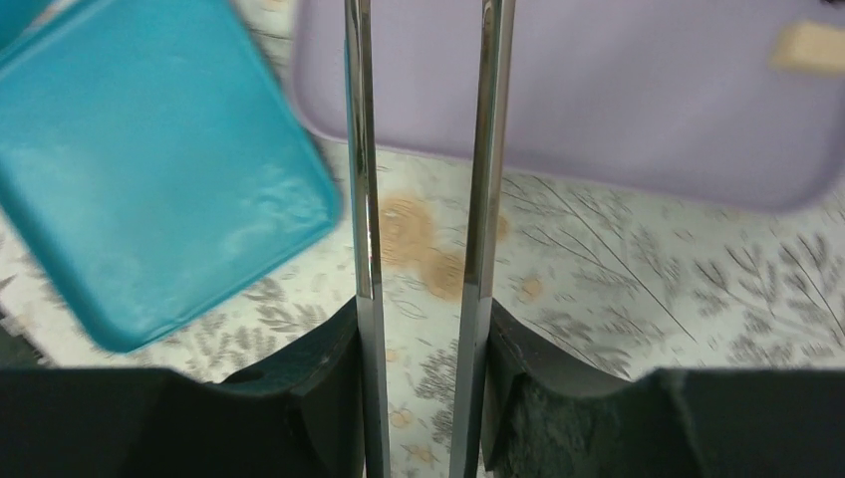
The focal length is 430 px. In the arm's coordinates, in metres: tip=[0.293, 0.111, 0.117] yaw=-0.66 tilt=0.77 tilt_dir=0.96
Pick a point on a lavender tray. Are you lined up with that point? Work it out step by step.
Lavender tray: pixel (653, 109)
Spot straight below the gripper: (436, 254)
Gap right in the image ≈ 0.120 m
Gap up in the image ≈ 0.082 m
Image right, in the arm's axes = (cos(yaw), sin(yaw)) = (cos(-0.66), sin(-0.66)) = (0.790, -0.613)
Image up, in the arm's axes = (-sin(yaw), cos(yaw)) = (0.613, 0.790)
Move = gap right × image right + gap up × image up = 0.120 × (0.790, -0.613) + 0.082 × (0.613, 0.790) = (0.145, -0.009) m
New position = tip + move = (0.293, 0.111) + (0.145, -0.009) = (0.438, 0.102) m
Distance to move = √(0.145² + (-0.009)²) = 0.145 m
Lined up (within 0.02 m)? 0.145 ≥ 0.02, so no
